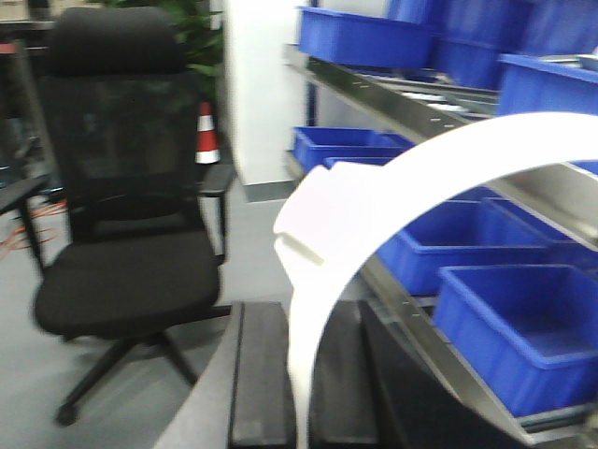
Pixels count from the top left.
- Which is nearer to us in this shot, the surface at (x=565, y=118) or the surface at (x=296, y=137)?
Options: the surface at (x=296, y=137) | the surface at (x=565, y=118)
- the surface at (x=565, y=118)
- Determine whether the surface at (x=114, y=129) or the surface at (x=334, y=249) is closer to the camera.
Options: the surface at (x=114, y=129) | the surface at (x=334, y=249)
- the surface at (x=334, y=249)
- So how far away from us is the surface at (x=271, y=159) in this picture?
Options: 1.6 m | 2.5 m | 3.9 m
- 2.5 m
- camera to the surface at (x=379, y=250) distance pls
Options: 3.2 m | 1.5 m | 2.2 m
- 1.5 m
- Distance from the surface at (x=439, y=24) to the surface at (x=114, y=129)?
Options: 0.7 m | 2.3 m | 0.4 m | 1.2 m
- 1.2 m
